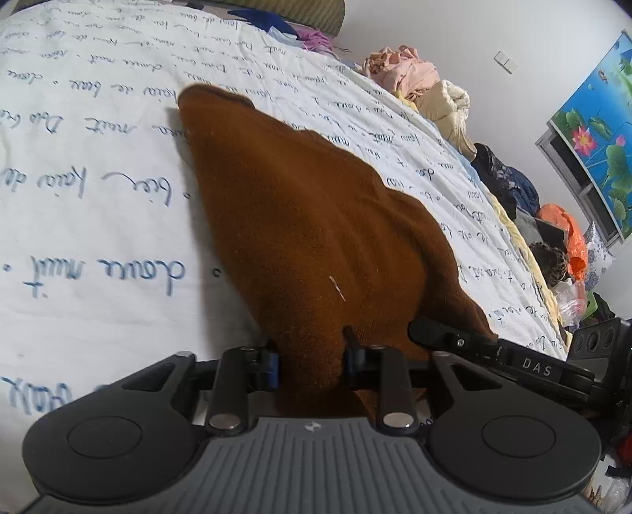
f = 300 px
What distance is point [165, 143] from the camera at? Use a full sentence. The estimated depth of point [165, 143] from the camera is 0.197 metres.
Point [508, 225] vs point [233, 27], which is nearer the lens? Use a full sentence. Between point [508, 225] and point [233, 27], the one that comes first in depth is point [233, 27].
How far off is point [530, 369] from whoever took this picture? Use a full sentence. Point [530, 369] is at a depth of 0.123 metres.
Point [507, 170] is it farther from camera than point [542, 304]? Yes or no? yes
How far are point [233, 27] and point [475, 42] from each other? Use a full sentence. The distance separating point [233, 27] and point [475, 42] is roughly 2.007 metres.
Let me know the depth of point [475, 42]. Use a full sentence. Point [475, 42] appears at a camera distance of 1.422 metres.
